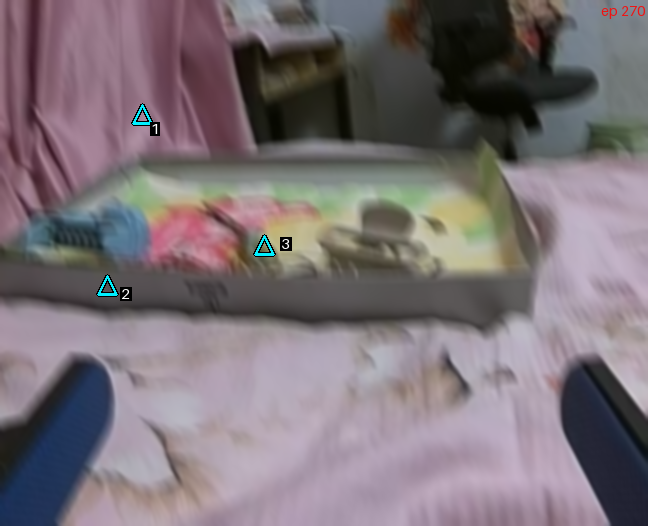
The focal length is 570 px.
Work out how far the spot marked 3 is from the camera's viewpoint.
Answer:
37.4 centimetres or so.
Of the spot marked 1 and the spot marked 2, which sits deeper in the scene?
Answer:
the spot marked 1
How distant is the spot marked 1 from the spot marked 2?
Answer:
Around 84.8 centimetres.
